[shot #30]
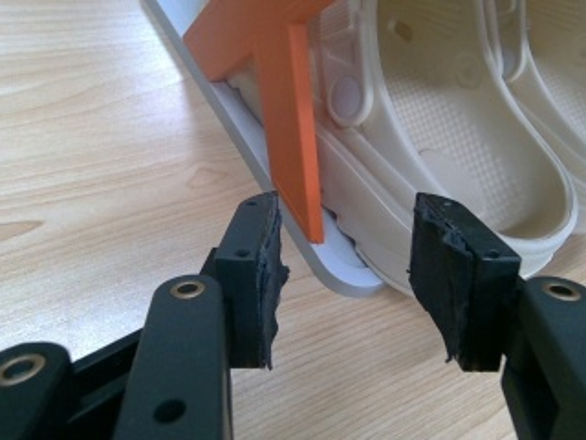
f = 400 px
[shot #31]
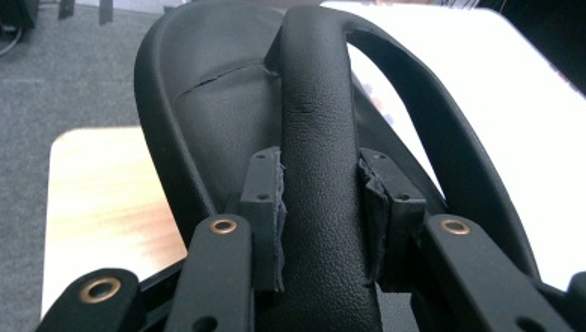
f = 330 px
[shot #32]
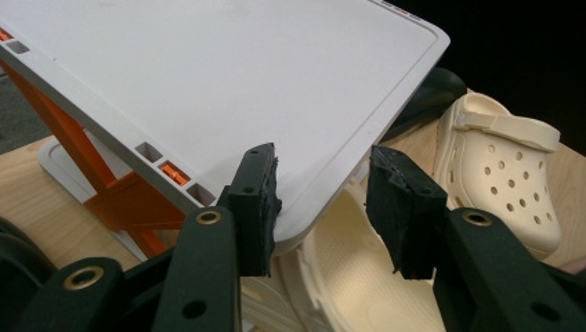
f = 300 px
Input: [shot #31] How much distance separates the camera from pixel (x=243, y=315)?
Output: Looks like 5.1 centimetres.
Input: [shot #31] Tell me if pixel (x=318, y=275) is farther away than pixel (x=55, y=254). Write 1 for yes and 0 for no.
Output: 0
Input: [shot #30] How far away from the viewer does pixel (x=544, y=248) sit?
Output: About 14.2 centimetres from the camera.
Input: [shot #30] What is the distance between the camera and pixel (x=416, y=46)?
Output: Roughly 21.3 centimetres.
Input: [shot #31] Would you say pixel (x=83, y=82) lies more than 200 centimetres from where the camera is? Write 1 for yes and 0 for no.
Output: 0
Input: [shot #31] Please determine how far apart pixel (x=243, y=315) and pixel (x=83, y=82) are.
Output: Approximately 127.4 centimetres.
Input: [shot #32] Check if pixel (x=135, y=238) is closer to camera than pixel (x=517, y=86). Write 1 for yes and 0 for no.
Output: 1
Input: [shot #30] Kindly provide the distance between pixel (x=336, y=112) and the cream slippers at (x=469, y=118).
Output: It comes to 7.4 centimetres.
